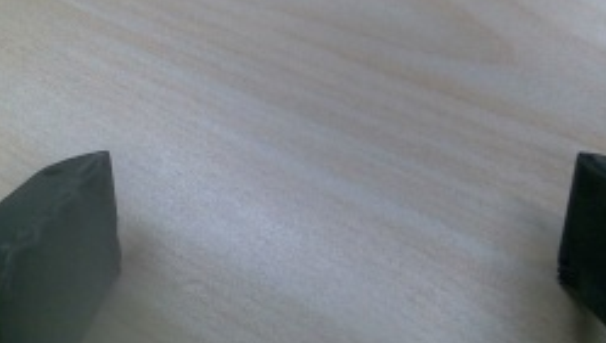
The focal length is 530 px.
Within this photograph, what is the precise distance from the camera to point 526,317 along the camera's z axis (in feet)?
0.322

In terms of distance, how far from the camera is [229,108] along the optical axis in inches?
4.56

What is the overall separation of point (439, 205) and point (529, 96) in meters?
0.035

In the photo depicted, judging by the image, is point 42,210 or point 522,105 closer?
point 42,210

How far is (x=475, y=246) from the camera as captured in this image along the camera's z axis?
10.3cm

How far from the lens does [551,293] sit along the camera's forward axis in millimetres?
100

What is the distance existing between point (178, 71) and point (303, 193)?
0.041m

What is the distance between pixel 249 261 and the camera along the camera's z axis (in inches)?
4.00

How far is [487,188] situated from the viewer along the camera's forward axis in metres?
0.109

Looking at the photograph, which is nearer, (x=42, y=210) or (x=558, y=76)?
(x=42, y=210)

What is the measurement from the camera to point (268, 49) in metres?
0.123

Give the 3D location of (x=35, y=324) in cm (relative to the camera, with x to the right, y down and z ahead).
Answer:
(-3.4, 1.9, 6.6)

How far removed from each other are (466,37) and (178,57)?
0.068 m

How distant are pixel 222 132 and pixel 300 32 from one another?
0.032m

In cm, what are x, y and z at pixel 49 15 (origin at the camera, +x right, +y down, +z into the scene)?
(-6.2, -3.8, 12.7)

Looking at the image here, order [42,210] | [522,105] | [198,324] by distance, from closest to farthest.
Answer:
[42,210], [198,324], [522,105]

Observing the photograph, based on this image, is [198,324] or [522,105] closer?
[198,324]

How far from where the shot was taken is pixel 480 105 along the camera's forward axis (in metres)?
0.117

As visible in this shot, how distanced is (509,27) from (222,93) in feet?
0.230

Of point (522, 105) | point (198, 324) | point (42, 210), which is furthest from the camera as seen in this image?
point (522, 105)

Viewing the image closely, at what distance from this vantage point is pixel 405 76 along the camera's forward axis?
0.120m

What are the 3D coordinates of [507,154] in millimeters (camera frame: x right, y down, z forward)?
(43, -4, 112)

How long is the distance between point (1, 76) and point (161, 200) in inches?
2.01
